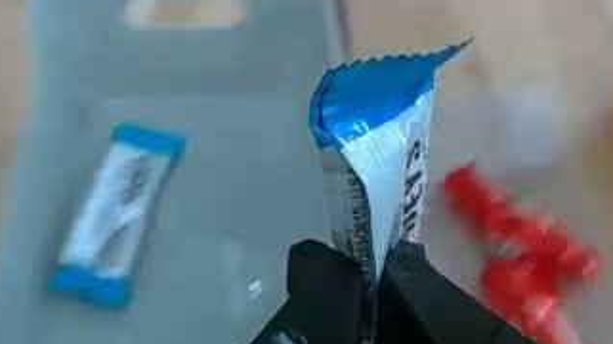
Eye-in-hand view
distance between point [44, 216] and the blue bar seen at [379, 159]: 23 cm.
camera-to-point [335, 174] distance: 10 cm.
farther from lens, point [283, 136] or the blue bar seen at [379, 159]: Point [283, 136].
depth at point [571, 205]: 32 cm.
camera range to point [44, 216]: 28 cm.
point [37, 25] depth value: 28 cm.
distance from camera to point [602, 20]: 40 cm.
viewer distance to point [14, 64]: 36 cm.
